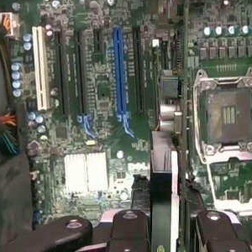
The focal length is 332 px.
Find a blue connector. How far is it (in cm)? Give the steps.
Position in the image: (118, 71)
Opposite edges: (114, 27), (126, 134)
Size in pixels = sqrt((126 - 114)^2 + (134 - 27)^2) = 108 px
Real size ≈ 11.2 cm
Depth = focal length * real size / size in pixels = 332 * 11.2 / 108 = 34.4 cm
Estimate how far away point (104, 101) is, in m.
0.356
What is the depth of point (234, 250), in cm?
8.5
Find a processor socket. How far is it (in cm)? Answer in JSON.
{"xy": [230, 114], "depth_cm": 36.1}
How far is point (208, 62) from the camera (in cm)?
35.9
